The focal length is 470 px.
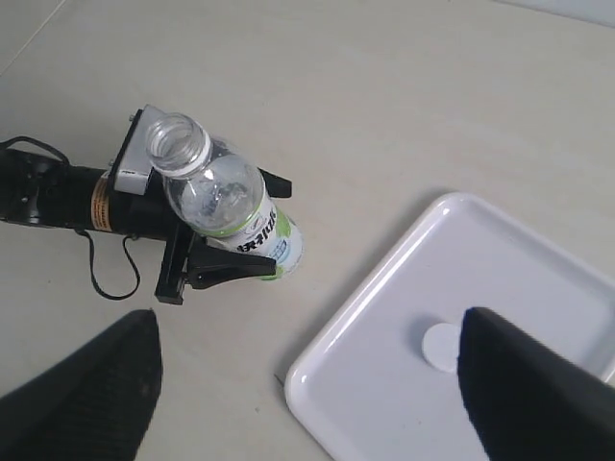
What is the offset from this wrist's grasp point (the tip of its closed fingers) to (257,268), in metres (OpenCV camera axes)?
(-0.039, 0.010, 0.243)

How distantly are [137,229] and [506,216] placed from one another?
0.33 meters

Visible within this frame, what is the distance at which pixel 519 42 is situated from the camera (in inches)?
20.69

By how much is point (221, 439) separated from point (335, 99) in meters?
0.38

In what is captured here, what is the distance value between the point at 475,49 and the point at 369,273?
0.28 m

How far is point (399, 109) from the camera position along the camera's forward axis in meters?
0.53

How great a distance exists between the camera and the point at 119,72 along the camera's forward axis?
675mm

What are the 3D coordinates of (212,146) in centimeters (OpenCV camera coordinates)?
(-5.8, -4.1, 29.7)

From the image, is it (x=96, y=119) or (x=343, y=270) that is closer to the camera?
(x=343, y=270)

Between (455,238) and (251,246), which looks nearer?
(251,246)

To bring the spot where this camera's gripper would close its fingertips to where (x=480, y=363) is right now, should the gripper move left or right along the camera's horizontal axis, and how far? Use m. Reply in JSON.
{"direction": "right", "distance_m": 0.038}

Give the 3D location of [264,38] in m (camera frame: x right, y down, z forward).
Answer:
(-0.054, -0.230, 0.632)

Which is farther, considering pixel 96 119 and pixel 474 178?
pixel 96 119

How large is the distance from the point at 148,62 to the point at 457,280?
507mm

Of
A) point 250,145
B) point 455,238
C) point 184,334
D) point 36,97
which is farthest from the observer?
point 36,97

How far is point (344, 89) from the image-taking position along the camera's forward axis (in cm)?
56.5

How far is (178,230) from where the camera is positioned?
35.8 centimetres

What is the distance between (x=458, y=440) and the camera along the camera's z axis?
0.39 meters

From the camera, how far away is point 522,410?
9.1 cm

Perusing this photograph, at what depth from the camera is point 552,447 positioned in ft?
0.26

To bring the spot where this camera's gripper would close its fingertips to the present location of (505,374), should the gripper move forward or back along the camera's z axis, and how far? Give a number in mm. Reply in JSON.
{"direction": "back", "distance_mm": 24}

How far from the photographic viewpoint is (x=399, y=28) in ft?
1.90

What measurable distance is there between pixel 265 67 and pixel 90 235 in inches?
11.83

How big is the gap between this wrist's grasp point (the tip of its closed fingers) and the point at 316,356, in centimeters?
33.7

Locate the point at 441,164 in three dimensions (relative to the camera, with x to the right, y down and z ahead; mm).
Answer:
(141, -49, 492)

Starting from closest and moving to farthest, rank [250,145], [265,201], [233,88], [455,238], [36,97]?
[265,201] → [455,238] → [250,145] → [233,88] → [36,97]

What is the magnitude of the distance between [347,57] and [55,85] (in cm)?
43.2
